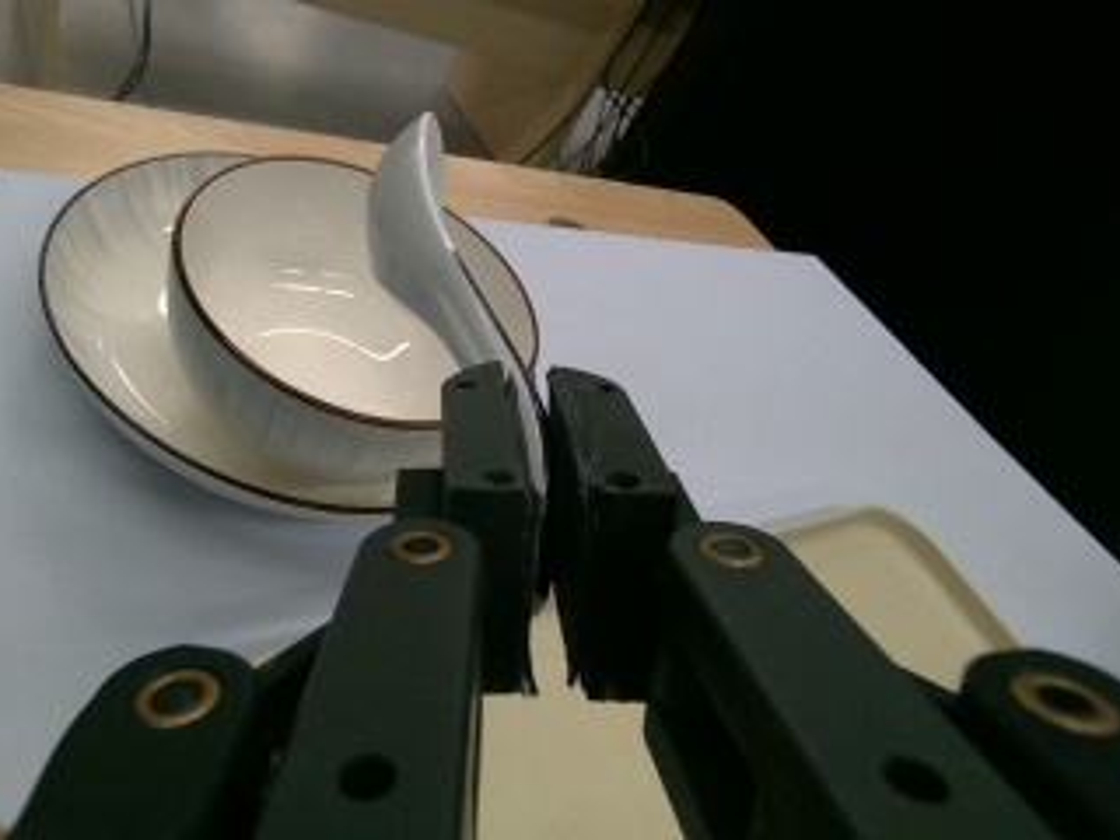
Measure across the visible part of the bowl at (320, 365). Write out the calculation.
True size ≈ 10.5 cm
Opposite edges: (229, 168), (369, 477)
Size in pixels = √((369 − 229)² + (477 − 168)²) = 339 px
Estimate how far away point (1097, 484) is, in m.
0.912
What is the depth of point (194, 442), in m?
0.241
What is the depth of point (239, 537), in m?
0.237
